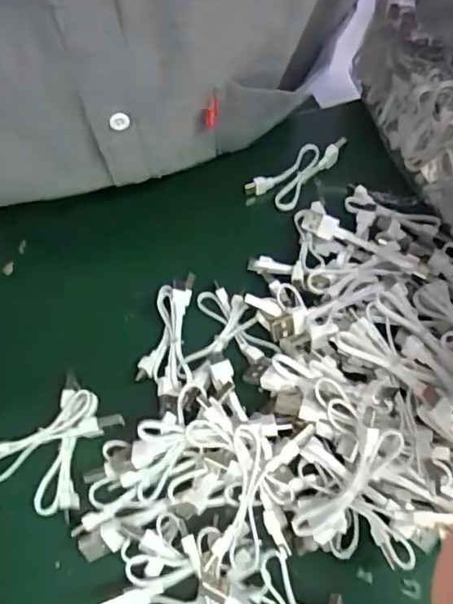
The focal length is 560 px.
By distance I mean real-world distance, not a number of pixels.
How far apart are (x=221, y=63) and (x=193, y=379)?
0.554 ft

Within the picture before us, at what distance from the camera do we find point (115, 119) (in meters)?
0.31

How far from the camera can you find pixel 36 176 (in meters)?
0.34

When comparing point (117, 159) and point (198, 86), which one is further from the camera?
point (117, 159)

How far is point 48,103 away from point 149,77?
56mm

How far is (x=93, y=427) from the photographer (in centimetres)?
29.7

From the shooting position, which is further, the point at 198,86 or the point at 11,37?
the point at 198,86

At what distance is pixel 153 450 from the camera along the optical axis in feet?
0.92

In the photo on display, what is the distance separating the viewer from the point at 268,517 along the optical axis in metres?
0.26

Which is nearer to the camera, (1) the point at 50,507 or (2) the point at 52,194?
(1) the point at 50,507

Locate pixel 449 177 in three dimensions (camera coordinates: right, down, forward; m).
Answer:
(0.130, -0.072, 0.328)

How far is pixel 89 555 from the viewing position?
10.78 inches

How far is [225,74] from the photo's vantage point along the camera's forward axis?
303 millimetres

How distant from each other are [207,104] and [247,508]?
21.6 centimetres

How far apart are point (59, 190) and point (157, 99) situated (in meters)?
0.09

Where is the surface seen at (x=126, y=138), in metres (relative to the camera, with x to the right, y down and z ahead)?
(-0.057, -0.094, 0.326)

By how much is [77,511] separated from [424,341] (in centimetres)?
19.9

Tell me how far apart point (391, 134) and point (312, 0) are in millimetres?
141

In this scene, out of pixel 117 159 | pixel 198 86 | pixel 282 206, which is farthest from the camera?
pixel 282 206

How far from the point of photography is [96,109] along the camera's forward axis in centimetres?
30.6

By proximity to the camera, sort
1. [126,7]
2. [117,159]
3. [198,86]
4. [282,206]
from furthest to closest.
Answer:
[282,206]
[117,159]
[198,86]
[126,7]

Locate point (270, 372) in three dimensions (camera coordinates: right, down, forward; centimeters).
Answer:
(2.3, 3.7, 29.7)

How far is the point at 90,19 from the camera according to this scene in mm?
270
